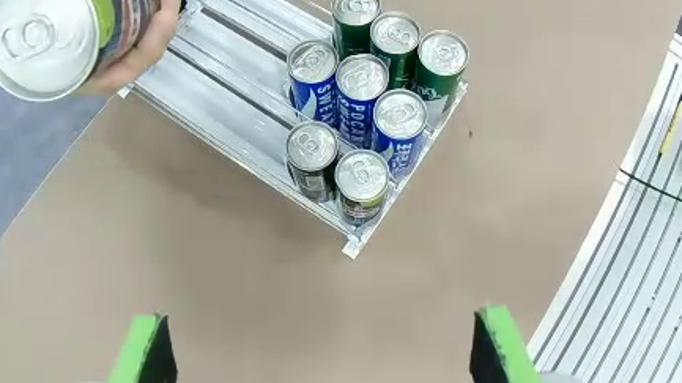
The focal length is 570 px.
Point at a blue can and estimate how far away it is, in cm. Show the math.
Pixel: (312, 62)
Endpoints: (289, 83), (334, 84)
Apparent size = √((334 - 289)² + (84 - 83)²) = 45 px
True size ≈ 4.4 cm
Depth = focal length · true size / apparent size = 570 · 4.4 / 45 = 55.7 cm
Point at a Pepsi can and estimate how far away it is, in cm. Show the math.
Pixel: (400, 112)
Endpoints: (373, 133), (422, 136)
Apparent size = √((422 - 373)² + (136 - 133)²) = 49 px
True size ≈ 4.7 cm
Depth = focal length · true size / apparent size = 570 · 4.7 / 49 = 54.7 cm
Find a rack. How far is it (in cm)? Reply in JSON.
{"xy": [218, 81], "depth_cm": 70.8}
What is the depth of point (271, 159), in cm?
66.6
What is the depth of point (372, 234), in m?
0.635
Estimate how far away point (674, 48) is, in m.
0.867
